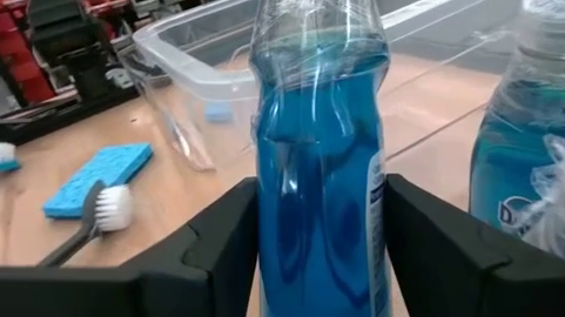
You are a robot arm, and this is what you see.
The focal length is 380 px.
1. What lateral offset separates the blue sponge @ x=118, y=160 from the gripper's fingertips? Answer in a sentence.
I'd say 18.3 cm to the left.
2. how far forward must the claw go to be level with the blue sponge @ x=118, y=160
Tell me briefly.
Around 26.8 cm forward.
